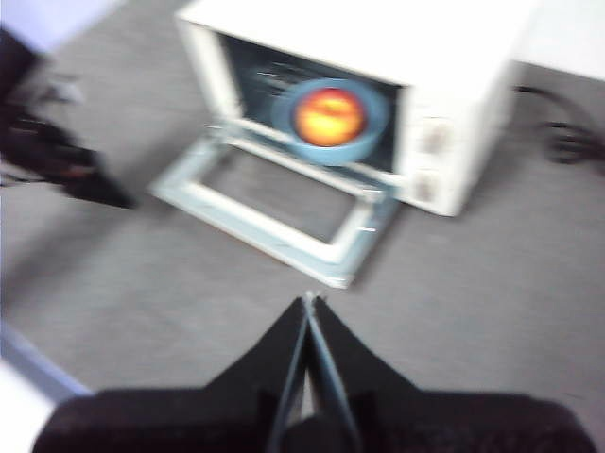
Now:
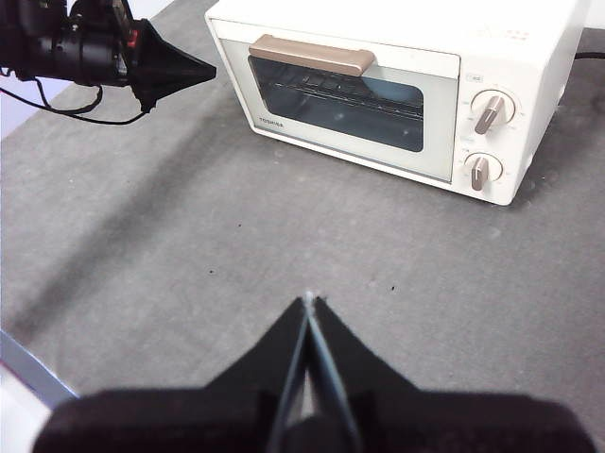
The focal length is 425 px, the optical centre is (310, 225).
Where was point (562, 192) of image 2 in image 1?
[498, 207]
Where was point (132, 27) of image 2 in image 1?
moved
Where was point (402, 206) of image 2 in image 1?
[358, 213]
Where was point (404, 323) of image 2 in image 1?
[355, 319]
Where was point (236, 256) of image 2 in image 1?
[203, 253]
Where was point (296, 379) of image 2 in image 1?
on the gripper
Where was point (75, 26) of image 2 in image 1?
moved
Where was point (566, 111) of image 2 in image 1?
[507, 134]
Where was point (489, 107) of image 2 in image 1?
[435, 131]
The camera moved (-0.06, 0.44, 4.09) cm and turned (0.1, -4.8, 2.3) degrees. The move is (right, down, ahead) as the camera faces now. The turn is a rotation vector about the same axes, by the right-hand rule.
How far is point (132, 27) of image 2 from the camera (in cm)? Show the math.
In image 1: it moved, so can't triangulate
Depth by eye: about 43.1 cm
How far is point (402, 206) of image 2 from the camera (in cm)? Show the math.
In image 1: (358, 213)
Lens distortion: small
Corrected for the turn = (358, 213) rotated by (-0.1, 4.8, -2.3) degrees = (394, 211)
Disparity in x = 394 - 402 = -8 px, too small to triangulate
Depth by eye: about 52.4 cm
